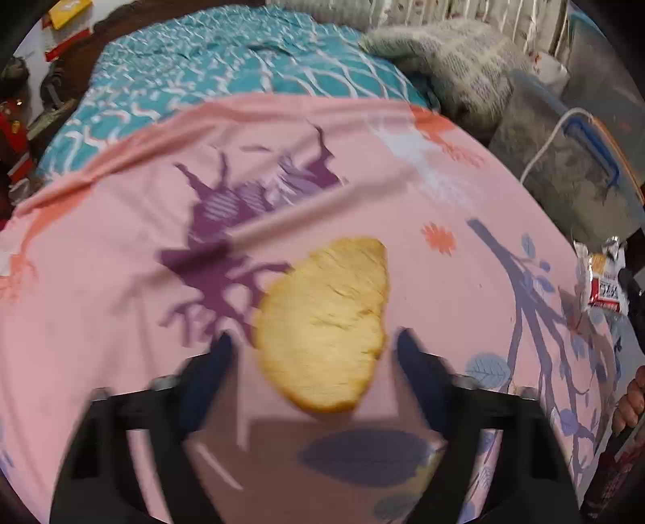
The camera sees the surface at (183, 88) at a depth of 14.5 in.
Of the surface at (284, 65) and the surface at (133, 210), the camera is closer to the surface at (133, 210).
The surface at (350, 416) appears at a camera distance of 4.3 in.
Of the surface at (240, 465) and the surface at (152, 171), the more distant from the viewpoint is the surface at (152, 171).
Seen from the camera, the surface at (316, 384) lies at a depth of 3.7 in.
A string stretched from the surface at (152, 171) to the surface at (240, 465) would measure 10.4 in.
